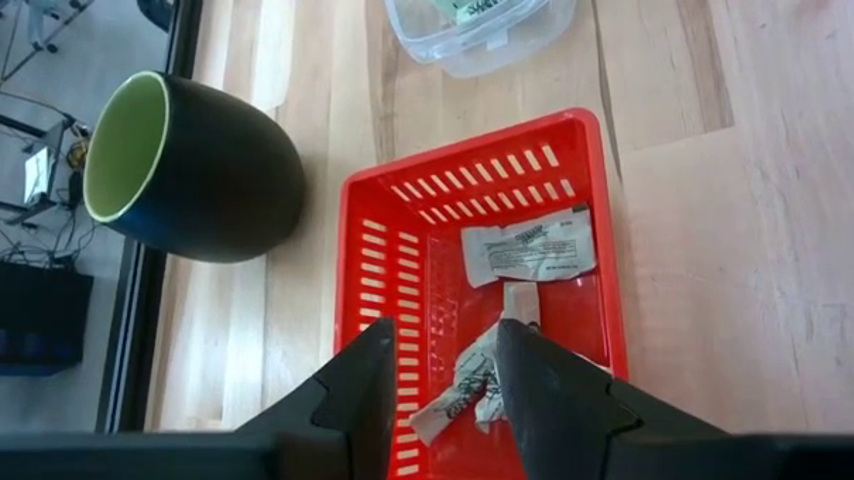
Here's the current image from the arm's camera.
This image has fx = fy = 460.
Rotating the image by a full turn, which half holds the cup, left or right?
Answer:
left
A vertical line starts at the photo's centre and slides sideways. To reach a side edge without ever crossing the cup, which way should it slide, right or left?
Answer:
right
